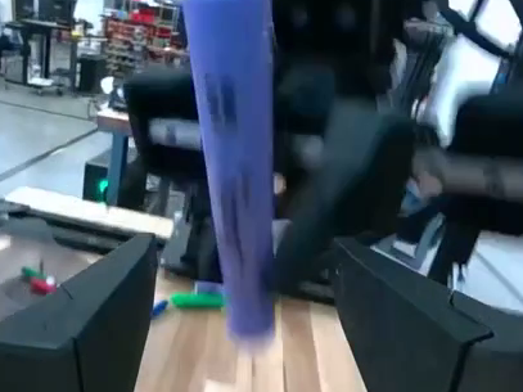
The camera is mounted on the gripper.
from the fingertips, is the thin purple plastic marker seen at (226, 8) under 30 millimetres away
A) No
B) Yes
A) No

